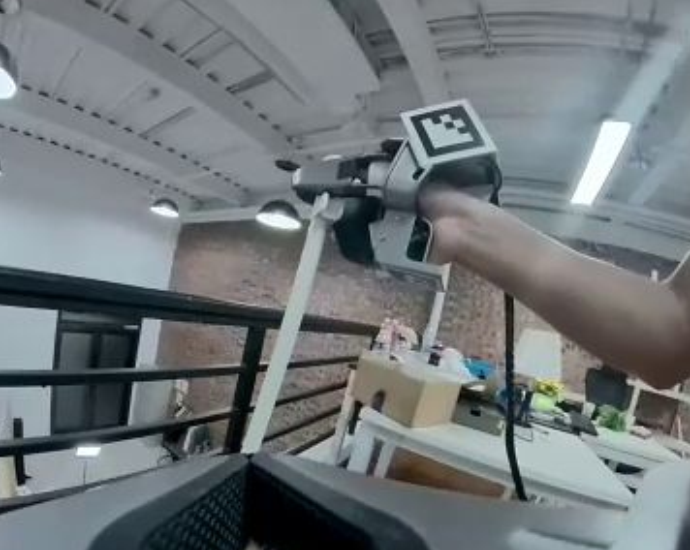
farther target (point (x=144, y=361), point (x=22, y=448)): point (x=144, y=361)
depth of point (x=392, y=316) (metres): 3.96
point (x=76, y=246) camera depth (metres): 3.94
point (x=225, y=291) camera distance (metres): 5.25
